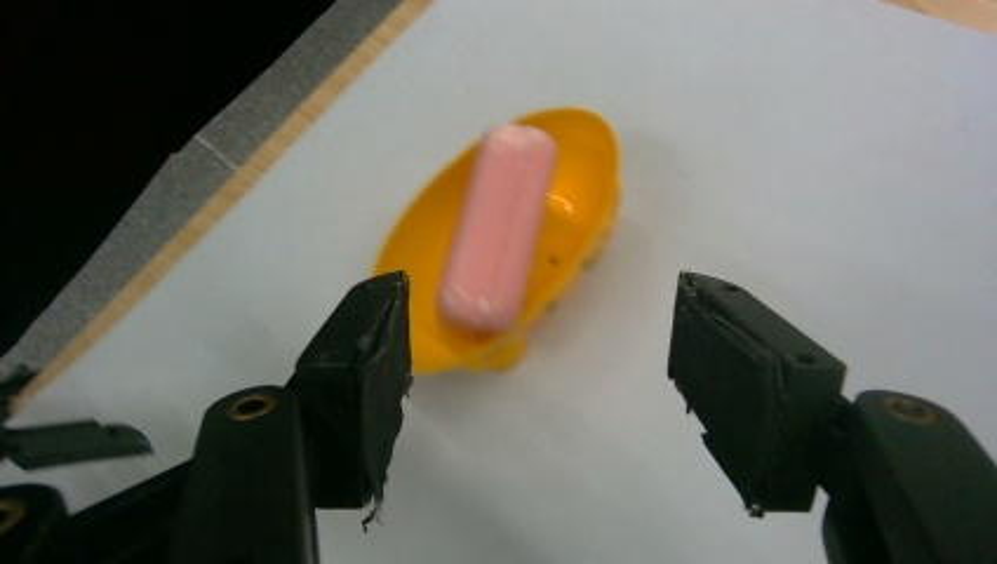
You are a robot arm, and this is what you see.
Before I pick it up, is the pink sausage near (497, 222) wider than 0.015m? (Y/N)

Y

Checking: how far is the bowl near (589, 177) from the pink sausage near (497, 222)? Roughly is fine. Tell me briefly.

About 0.06m.

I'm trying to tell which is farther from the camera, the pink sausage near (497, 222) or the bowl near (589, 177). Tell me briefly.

That's the bowl.

